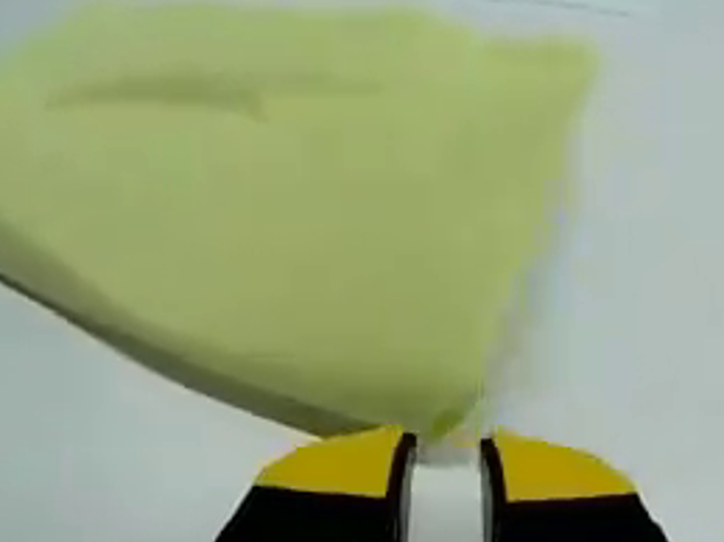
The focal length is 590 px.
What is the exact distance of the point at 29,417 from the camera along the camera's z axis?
0.534 ft

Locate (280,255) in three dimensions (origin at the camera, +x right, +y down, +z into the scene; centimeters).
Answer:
(-2.6, -0.4, 18.6)

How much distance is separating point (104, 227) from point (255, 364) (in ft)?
0.29

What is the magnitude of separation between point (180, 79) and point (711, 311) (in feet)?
0.84

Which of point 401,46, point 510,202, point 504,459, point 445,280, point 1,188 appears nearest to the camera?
point 504,459

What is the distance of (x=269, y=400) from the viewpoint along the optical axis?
0.16 m

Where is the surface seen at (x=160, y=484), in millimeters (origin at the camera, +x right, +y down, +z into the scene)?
(-55, 60, 148)

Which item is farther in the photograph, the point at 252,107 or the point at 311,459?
the point at 252,107

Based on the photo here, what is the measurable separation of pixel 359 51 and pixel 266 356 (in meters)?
0.18

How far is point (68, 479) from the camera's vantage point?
14.9 cm

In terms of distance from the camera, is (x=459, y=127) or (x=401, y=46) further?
(x=401, y=46)

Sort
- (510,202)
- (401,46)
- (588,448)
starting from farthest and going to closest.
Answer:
(401,46) > (510,202) > (588,448)

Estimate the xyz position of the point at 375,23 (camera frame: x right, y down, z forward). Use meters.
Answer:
(0.006, -0.132, 0.296)

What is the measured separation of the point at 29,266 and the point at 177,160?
75 mm

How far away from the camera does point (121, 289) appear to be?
177 millimetres

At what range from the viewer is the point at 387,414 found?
0.475ft

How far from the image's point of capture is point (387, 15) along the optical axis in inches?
11.89

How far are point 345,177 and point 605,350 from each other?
0.356 ft

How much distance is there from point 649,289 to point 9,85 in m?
0.34

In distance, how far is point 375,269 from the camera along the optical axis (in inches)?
6.91

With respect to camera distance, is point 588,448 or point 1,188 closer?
point 588,448

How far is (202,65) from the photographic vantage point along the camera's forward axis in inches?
11.12

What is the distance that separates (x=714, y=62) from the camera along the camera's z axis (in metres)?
0.26
